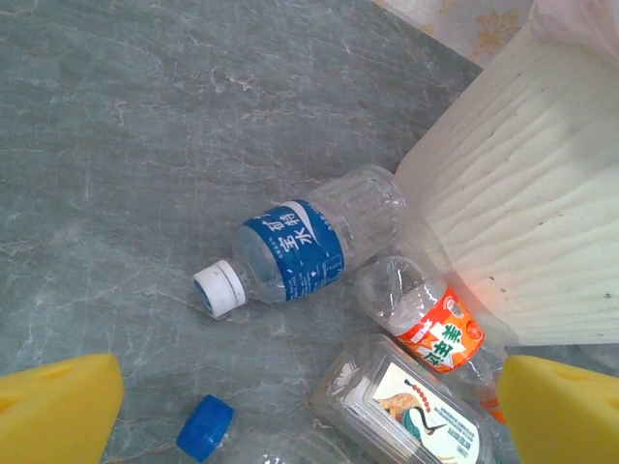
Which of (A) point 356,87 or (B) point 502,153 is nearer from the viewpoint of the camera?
(B) point 502,153

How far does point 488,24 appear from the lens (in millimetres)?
462

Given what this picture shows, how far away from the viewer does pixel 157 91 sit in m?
0.308

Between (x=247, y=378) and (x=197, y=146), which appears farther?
(x=197, y=146)

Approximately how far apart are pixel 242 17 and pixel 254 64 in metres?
0.058

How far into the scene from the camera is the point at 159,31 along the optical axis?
0.331 m

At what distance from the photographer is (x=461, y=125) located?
256 millimetres

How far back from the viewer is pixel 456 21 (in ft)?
1.533

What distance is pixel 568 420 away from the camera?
71 mm

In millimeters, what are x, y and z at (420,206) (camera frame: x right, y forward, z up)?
(90, 295, 21)

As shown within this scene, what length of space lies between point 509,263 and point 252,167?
201 millimetres

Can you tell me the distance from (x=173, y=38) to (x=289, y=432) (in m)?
0.333

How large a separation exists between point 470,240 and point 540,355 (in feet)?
0.591

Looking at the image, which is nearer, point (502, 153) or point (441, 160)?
point (502, 153)

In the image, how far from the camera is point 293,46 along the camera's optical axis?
0.382 meters

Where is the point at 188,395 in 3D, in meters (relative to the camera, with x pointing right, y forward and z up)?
(-0.073, 0.238, -0.103)

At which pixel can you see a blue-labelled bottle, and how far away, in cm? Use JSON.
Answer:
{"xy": [295, 249], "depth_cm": 23.2}

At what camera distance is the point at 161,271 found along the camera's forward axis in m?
0.260
